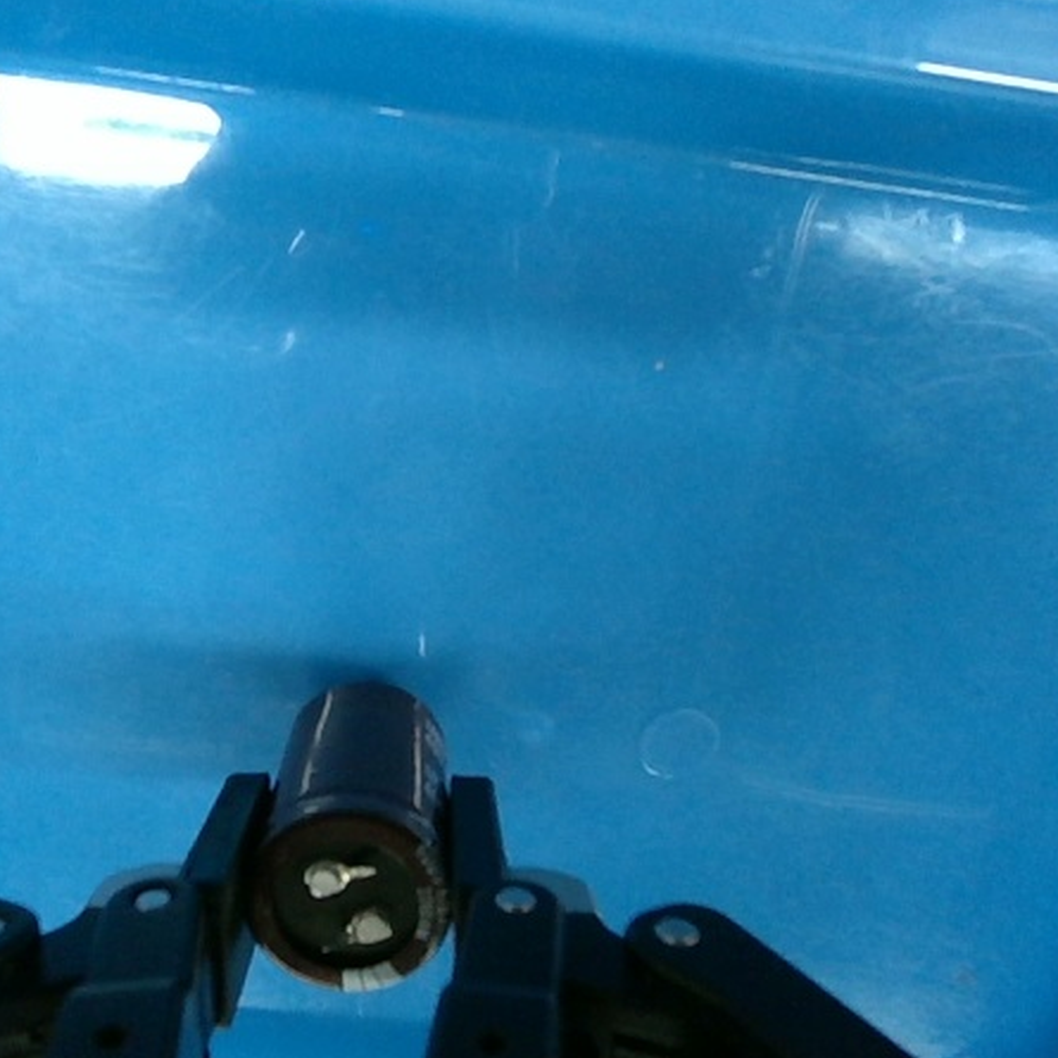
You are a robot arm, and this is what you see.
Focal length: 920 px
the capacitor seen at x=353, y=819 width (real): 2.5 centimetres
